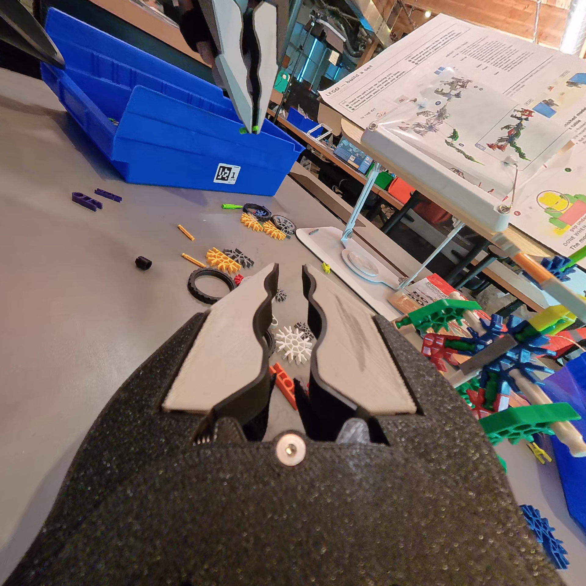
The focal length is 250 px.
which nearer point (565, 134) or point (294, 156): Point (565, 134).
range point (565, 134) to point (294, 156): 35 cm.
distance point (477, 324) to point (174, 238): 27 cm.
